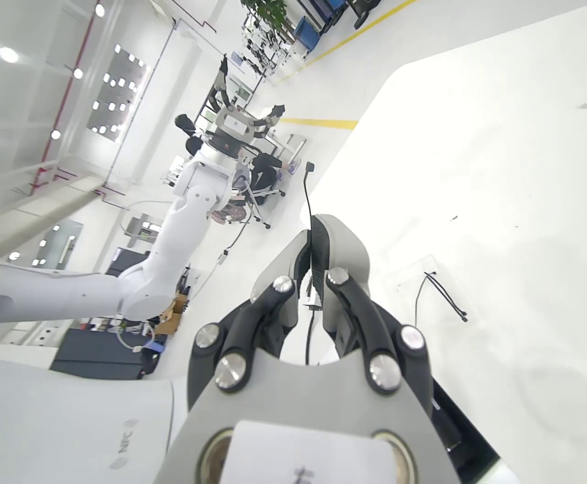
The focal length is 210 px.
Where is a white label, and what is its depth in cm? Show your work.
Location: (263, 453)
Edge pixels: (228, 452), (392, 452)
Size in the image = 392 − 228 = 164 px
Real size ≈ 3.6 cm
Depth = focal length × real size ÷ size in the image = 210 × 3.6 ÷ 164 = 4.6 cm
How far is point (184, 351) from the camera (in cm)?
303.5
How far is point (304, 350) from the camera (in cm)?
132.1
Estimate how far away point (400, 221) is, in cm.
41.9
